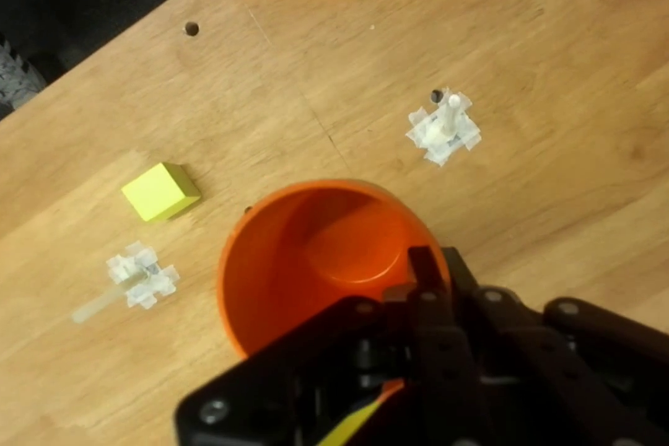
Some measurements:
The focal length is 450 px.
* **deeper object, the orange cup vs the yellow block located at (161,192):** The yellow block.
